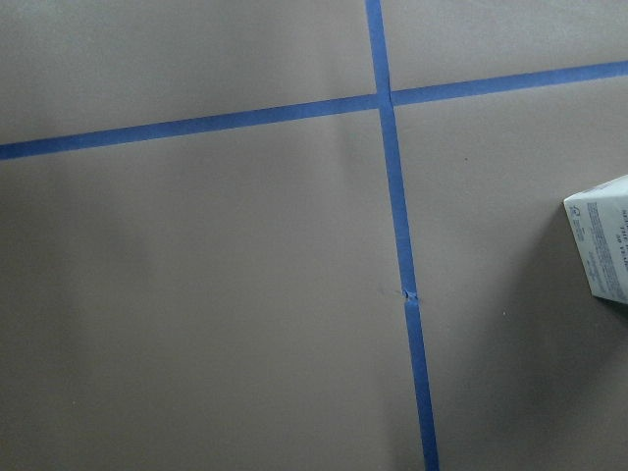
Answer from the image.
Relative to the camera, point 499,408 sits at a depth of 31.3 cm.
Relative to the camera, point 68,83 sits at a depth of 29.9 cm.
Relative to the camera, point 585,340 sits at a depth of 31.1 cm.
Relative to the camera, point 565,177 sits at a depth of 30.6 cm.
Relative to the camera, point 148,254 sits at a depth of 30.4 cm.
